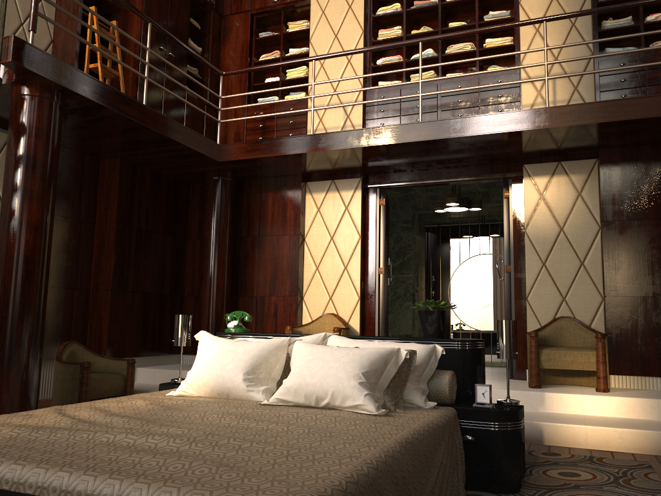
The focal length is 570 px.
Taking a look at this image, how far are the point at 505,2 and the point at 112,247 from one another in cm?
441

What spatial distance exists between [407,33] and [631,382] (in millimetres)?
3830

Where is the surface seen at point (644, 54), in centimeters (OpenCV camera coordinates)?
(265, -163, 483)

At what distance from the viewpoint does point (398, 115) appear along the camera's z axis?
5.59m

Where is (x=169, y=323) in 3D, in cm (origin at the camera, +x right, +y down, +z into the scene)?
(-165, 77, 585)

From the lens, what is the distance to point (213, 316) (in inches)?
216

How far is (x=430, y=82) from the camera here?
5.52 m

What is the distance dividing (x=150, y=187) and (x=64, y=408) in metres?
3.70

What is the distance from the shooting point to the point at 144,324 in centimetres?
550

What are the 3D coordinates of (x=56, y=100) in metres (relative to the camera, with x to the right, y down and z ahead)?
(-1.79, -0.96, 3.74)

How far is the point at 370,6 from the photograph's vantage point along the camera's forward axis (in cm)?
592

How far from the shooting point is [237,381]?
2448 mm

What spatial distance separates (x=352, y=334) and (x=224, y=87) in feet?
10.2

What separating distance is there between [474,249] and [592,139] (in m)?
2.66

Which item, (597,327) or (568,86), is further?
(568,86)

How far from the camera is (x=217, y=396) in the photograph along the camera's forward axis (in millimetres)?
2518

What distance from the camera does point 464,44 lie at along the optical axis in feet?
18.1

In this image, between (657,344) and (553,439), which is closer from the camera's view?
(553,439)

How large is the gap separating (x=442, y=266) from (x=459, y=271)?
22 centimetres

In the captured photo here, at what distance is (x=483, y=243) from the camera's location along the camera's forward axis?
6.95m

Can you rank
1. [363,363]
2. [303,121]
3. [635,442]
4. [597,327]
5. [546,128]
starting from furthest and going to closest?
[303,121] → [597,327] → [546,128] → [635,442] → [363,363]

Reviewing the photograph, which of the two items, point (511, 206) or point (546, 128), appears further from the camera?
point (511, 206)

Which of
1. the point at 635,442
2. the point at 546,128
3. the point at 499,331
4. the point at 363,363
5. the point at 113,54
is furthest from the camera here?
the point at 113,54
